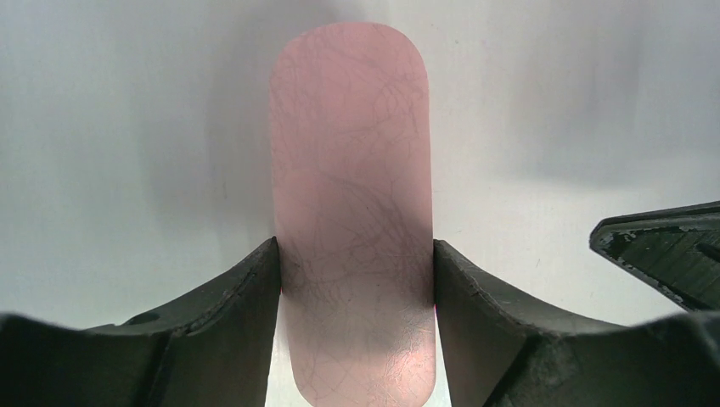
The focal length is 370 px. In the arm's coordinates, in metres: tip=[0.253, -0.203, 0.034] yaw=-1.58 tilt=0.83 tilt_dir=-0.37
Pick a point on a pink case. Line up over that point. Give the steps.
Pink case: at (352, 212)
Where the gripper would land: (357, 249)
Offset right in the image ≈ -0.008 m
Offset up in the image ≈ 0.018 m
Image right, in the arm's axes = (cos(yaw), sin(yaw)) = (cos(-1.58), sin(-1.58)) = (-0.009, -1.000)
Image up, in the arm's axes = (-sin(yaw), cos(yaw)) = (1.000, -0.009)
Move = offset right * image right + offset up * image up = -0.008 * (-0.009, -1.000) + 0.018 * (1.000, -0.009) = (0.018, 0.008) m
Goal = tip + move = (0.253, -0.203) + (0.018, 0.008) = (0.271, -0.195) m
Distance to move = sqrt(0.018^2 + 0.008^2) = 0.01970 m
Lined up before the move (within 0.02 m)? 0.01970 < 0.02, so yes
